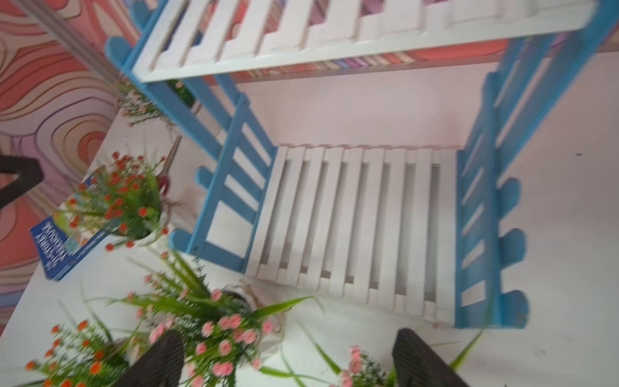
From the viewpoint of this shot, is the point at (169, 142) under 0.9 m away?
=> Yes.
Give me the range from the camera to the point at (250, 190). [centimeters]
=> About 40.9 cm.
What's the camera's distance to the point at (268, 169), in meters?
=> About 0.456 m.
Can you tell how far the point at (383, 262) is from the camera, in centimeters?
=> About 34.9 cm.
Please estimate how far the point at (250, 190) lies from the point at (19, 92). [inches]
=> About 24.1 in.
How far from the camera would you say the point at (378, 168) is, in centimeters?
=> About 40.1 cm.
